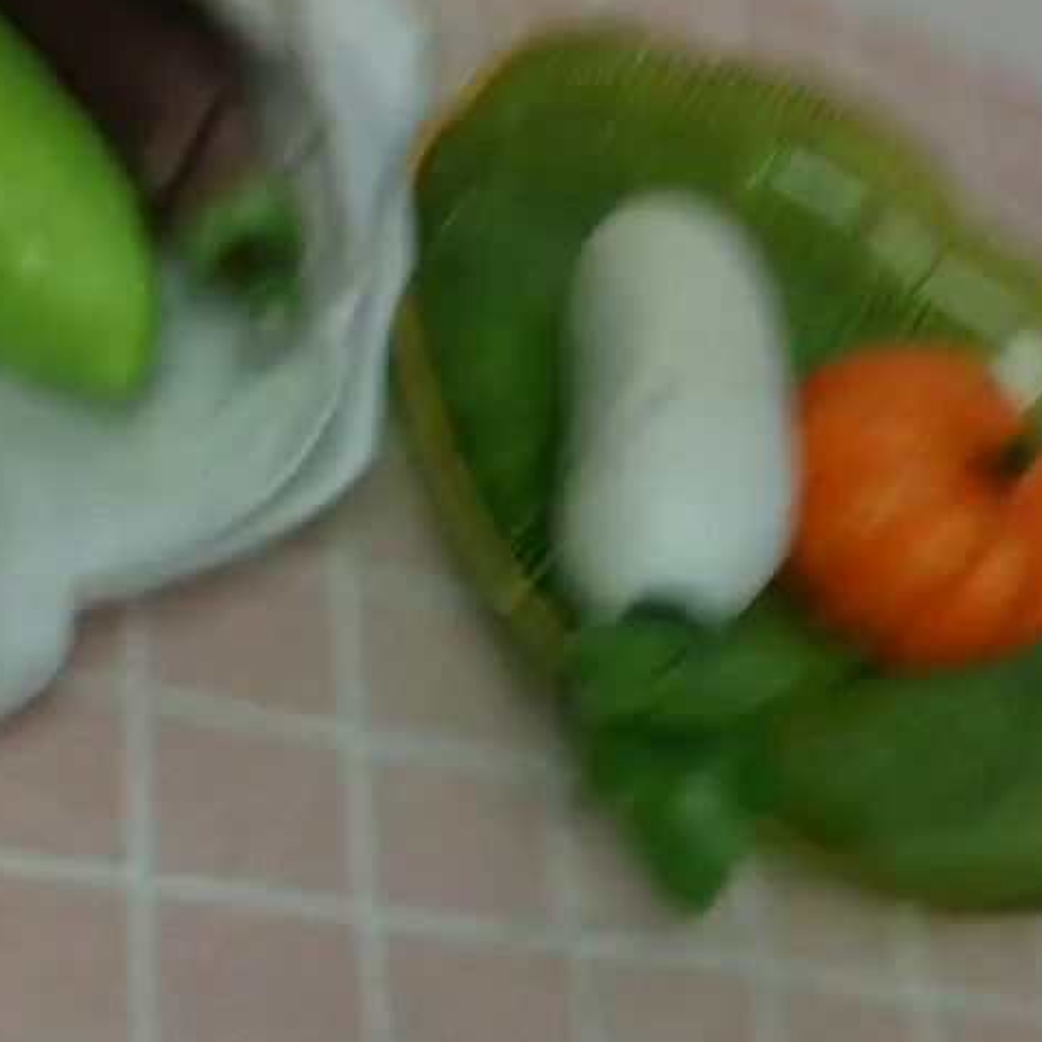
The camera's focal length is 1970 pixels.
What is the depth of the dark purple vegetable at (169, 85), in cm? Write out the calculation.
Real span ≈ 2.8 cm
Edge pixels: (104, 135), (233, 38)
Span in pixels = √((233 − 104)² + (135 − 38)²) = 161 px
Distance from the camera = focal length × real span / span in pixels = 1970 × 2.8 / 161 = 34.3 cm
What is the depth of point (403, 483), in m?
0.42
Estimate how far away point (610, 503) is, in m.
0.40
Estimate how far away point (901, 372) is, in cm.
45.0
